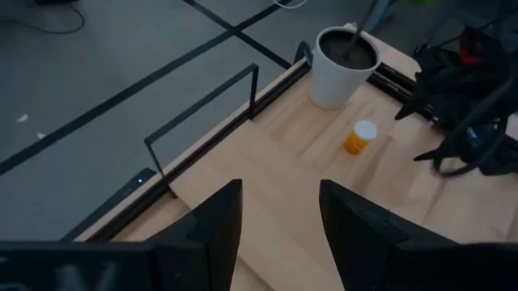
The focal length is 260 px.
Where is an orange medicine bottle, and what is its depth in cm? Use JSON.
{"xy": [364, 133], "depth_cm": 50.9}
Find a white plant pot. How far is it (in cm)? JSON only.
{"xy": [337, 79], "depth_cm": 51.8}
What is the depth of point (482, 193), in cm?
54.3
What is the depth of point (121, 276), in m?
0.03
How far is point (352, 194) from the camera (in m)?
0.09
